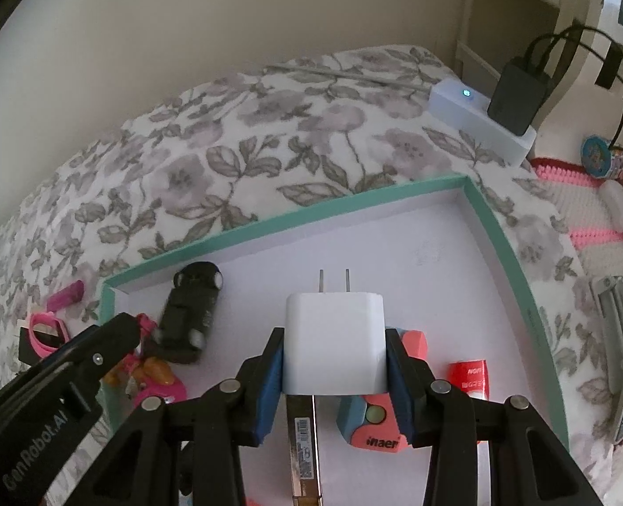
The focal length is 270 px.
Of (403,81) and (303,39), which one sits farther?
(303,39)

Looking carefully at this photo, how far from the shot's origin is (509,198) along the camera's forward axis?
0.619 ft

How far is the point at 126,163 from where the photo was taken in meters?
0.282

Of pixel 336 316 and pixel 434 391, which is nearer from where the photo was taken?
pixel 434 391

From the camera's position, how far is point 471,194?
167 millimetres

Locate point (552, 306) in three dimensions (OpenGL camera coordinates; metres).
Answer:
(0.184, -0.040, -0.145)

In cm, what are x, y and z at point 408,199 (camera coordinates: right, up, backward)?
(6.7, 3.8, -17.9)

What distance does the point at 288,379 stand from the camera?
9.6 centimetres

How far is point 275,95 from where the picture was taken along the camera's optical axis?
284mm

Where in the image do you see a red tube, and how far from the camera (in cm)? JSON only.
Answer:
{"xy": [470, 377], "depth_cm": 12.1}

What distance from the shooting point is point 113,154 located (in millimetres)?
302

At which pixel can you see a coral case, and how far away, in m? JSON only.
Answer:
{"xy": [384, 424], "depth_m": 0.118}

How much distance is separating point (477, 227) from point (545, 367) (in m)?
0.111

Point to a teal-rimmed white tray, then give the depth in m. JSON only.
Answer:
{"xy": [282, 228], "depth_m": 0.179}

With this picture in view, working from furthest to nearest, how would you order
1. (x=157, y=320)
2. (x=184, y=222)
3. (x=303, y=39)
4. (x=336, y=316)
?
(x=303, y=39) > (x=184, y=222) > (x=157, y=320) > (x=336, y=316)

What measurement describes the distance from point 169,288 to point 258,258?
7.8 centimetres

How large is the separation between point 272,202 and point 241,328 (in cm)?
10.1

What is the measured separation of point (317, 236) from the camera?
0.192 m

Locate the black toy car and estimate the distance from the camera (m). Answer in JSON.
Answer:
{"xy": [187, 317], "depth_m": 0.154}

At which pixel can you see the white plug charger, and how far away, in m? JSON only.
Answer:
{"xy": [333, 341], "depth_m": 0.100}

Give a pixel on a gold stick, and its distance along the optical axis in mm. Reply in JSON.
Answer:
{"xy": [304, 447], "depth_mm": 118}

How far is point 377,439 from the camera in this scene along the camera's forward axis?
0.377 ft

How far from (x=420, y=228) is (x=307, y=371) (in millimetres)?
135
